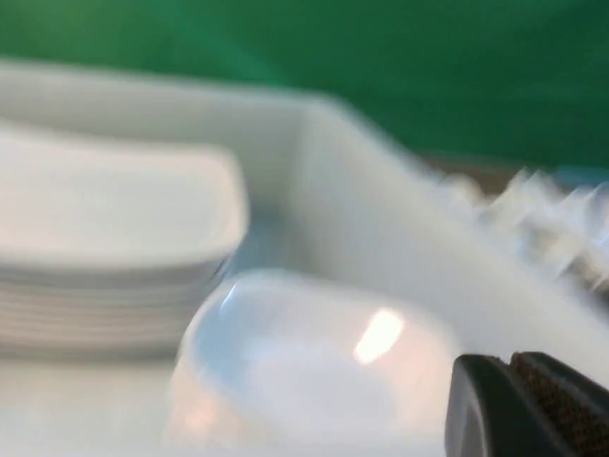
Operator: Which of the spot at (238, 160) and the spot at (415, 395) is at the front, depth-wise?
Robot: the spot at (415, 395)
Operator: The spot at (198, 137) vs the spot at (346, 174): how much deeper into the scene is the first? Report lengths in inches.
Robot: about 3.2 inches
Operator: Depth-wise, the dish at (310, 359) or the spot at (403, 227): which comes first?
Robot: the dish at (310, 359)
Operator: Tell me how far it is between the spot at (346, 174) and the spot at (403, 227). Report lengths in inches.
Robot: about 4.7 inches
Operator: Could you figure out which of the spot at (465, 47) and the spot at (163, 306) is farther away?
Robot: the spot at (465, 47)
